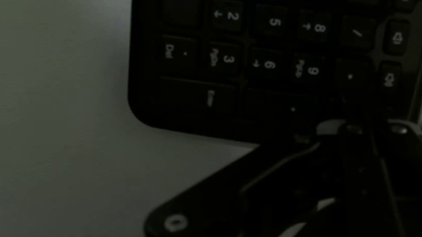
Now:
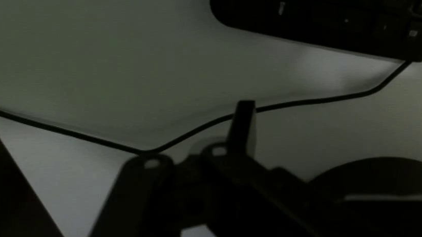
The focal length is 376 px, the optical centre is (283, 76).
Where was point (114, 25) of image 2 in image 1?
[20, 133]
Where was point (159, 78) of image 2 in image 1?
[74, 199]
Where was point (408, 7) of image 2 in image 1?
[369, 88]
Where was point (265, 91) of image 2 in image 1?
hidden
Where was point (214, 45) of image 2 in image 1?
[142, 153]
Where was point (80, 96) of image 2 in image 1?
out of view
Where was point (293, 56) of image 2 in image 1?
hidden
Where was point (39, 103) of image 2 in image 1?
out of view
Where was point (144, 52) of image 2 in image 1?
[55, 167]
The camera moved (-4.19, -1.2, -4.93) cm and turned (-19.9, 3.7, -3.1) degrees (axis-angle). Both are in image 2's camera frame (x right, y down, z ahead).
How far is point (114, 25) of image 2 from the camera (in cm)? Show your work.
Same point in image 1: (20, 133)
Lens distortion: small
Corrected for the turn = (20, 133) rotated by (19.9, -3.7, 3.1) degrees = (-22, -16)
Parallax in x = -22 − 114 = -136 px
Pixels from centre = -22 − 283 = -305 px
Depth = (focal length × move right − pixels from centre × move ahead) ÷ parallax = (376 × (-4.19) − (-305) × (-4.93)) ÷ (-136) = (-1575.44 − 1503.65) ÷ (-136) = -3079.09 ÷ (-136) = 22.6 cm
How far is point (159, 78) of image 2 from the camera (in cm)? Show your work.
Same point in image 1: (74, 199)
Lens distortion: small
Corrected for the turn = (74, 199) rotated by (19.9, -3.7, 3.1) degrees = (49, 54)
Parallax in x = 49 − 159 = -110 px
Pixels from centre = 49 − 283 = -234 px
Depth = (focal length × move right − pixels from centre × move ahead) ÷ parallax = (376 × (-4.19) − (-234) × (-4.93)) ÷ (-110) = (-1575.44 − 1153.62) ÷ (-110) = -2729.06 ÷ (-110) = 24.8 cm
